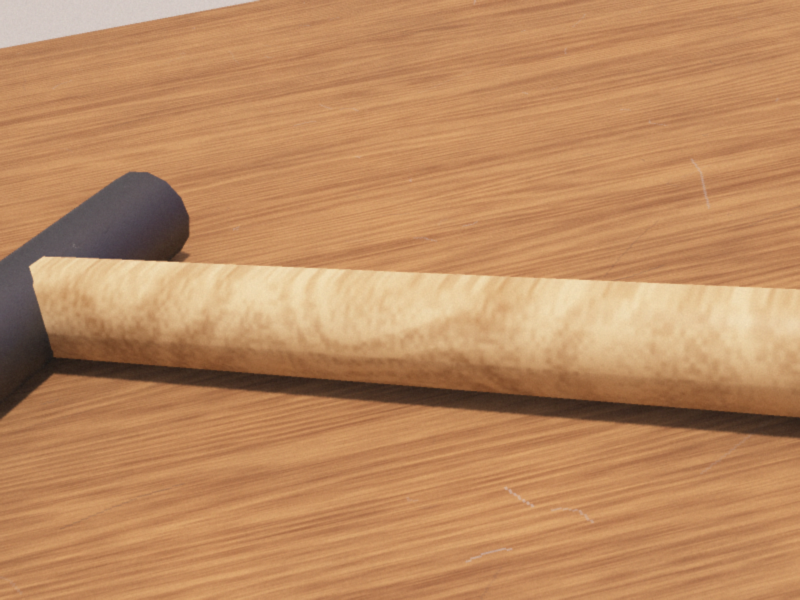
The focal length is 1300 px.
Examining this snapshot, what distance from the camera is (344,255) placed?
0.355 meters

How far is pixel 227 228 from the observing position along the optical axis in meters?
0.385

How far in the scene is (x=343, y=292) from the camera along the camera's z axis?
0.278 meters

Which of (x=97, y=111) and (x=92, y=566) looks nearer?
(x=92, y=566)

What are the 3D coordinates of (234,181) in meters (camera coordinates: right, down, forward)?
(-0.054, -0.038, 0.420)

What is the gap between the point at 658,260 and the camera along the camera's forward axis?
32.5 centimetres

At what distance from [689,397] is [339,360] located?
0.074m

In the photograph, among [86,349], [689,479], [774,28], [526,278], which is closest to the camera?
[689,479]

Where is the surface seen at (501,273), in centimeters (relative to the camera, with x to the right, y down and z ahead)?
(2.6, -0.7, 33.1)

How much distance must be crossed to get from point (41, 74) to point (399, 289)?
0.359 m

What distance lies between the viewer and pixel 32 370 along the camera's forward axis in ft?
1.005

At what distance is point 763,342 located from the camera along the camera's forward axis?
0.241 metres

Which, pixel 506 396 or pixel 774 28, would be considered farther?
pixel 774 28

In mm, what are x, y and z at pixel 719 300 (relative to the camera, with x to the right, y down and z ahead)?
(61, 0, 248)

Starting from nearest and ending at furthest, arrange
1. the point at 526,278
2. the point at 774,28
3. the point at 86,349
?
1. the point at 526,278
2. the point at 86,349
3. the point at 774,28

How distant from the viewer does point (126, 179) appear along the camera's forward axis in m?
0.356

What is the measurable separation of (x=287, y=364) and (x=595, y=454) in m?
0.072

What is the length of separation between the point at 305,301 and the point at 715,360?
8.8 centimetres

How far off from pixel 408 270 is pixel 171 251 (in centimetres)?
6.7

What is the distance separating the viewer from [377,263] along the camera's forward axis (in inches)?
13.67

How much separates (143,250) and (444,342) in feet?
0.361

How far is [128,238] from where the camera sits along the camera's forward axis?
0.337 metres
